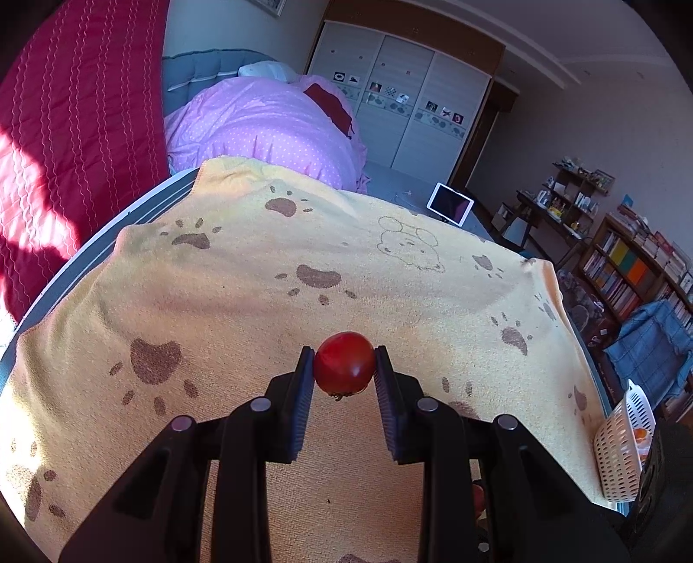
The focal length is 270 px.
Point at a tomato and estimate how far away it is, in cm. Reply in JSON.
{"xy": [345, 360], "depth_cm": 11.0}
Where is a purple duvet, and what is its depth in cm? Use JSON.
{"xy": [265, 120], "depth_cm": 82.2}
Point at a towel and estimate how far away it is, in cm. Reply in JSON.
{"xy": [208, 299], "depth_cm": 19.6}
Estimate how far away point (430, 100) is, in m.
2.77
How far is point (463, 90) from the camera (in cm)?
257.7
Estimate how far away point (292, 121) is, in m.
0.86
